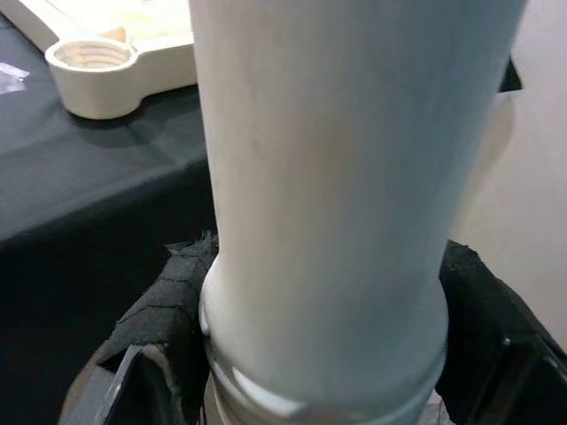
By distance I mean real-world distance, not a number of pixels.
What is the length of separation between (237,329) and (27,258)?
162mm

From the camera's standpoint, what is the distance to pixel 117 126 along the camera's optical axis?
0.255 m

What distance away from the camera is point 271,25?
46mm

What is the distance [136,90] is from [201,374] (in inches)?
10.02

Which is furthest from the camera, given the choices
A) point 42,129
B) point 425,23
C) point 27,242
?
point 42,129

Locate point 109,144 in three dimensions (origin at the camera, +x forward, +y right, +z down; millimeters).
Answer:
(239, -120, -45)

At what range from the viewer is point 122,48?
0.270 m

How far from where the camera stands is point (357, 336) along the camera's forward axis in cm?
5.7

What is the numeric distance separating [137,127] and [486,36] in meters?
0.253

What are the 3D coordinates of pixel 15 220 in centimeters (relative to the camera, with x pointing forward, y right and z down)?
(18.1, -13.9, 0.4)

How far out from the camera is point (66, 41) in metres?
0.258

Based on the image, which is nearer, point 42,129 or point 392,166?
point 392,166

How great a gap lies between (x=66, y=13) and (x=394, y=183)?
408 millimetres

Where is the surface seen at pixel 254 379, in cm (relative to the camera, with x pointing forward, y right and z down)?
(6.2, -0.6, 2.9)

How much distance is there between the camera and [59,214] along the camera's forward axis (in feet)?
0.621

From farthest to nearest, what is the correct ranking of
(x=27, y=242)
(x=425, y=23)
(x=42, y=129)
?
1. (x=42, y=129)
2. (x=27, y=242)
3. (x=425, y=23)

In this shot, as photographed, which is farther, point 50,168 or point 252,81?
point 50,168

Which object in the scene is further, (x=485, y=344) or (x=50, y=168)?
(x=50, y=168)

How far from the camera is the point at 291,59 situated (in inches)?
1.84

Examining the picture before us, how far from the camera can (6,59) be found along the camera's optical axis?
298mm

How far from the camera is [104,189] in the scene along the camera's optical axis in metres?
0.208

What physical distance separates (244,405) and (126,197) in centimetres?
17.4
